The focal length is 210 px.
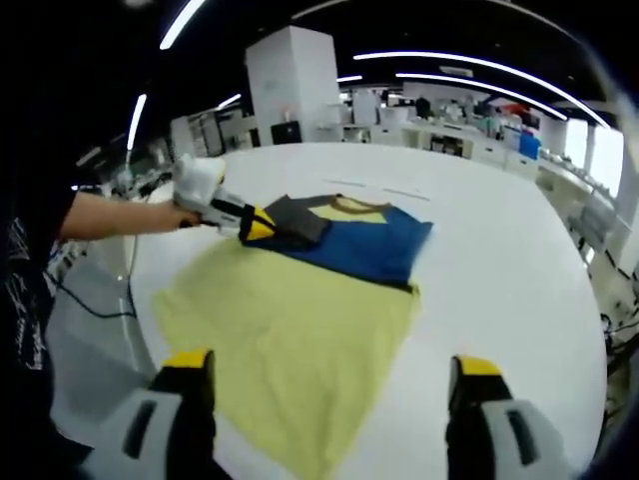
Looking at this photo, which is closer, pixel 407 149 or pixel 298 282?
pixel 298 282

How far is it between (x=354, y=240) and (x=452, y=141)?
5.12m

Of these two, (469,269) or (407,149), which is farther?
(407,149)

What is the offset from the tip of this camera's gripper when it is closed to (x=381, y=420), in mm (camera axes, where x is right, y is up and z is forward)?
(34, -84, 8)

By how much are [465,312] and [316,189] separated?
45.2 cm

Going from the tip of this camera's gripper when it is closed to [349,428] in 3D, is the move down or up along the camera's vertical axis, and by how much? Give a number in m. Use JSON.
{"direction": "down", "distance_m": 0.088}

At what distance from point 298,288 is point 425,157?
2.647 feet

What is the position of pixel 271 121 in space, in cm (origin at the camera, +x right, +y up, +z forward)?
(-86.1, 204.2, 259.5)

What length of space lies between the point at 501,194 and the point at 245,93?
12.242 ft

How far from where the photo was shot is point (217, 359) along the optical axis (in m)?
0.19

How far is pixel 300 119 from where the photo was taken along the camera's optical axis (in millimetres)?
2387

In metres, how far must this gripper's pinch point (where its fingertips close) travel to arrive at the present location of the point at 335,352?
0.08

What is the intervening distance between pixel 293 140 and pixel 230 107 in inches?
173.69

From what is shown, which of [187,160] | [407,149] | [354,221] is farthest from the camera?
[407,149]

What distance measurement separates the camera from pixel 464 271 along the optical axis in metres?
0.26

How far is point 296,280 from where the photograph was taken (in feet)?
0.92

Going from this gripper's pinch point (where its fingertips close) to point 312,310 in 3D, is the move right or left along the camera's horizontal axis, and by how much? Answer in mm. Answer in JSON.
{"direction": "left", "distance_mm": 30}

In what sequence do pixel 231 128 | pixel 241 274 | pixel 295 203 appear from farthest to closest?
pixel 231 128 > pixel 295 203 > pixel 241 274

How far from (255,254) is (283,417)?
0.26 meters

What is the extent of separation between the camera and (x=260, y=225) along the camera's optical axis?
1.115 feet

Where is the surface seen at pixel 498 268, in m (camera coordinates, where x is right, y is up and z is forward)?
(0.263, -0.017, 0.246)

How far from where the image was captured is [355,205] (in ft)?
1.39

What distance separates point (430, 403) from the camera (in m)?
0.14

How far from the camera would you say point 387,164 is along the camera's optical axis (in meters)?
0.67

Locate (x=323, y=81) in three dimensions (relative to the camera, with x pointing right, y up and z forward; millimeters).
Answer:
(-67, 2650, 2344)

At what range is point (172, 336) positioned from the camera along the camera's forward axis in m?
0.22
